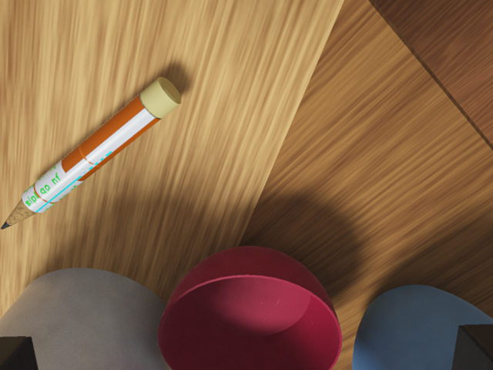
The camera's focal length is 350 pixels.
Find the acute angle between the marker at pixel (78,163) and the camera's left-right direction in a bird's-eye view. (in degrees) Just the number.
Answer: 37
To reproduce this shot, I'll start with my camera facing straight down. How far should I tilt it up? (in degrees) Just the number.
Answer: 27
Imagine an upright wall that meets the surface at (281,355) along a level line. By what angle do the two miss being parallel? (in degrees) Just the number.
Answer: 20
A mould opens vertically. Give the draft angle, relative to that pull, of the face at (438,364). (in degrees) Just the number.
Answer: 1
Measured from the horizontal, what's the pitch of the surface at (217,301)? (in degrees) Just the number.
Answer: 0
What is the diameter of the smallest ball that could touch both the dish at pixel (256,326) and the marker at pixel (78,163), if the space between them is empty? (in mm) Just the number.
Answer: 74
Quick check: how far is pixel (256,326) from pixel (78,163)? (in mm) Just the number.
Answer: 156
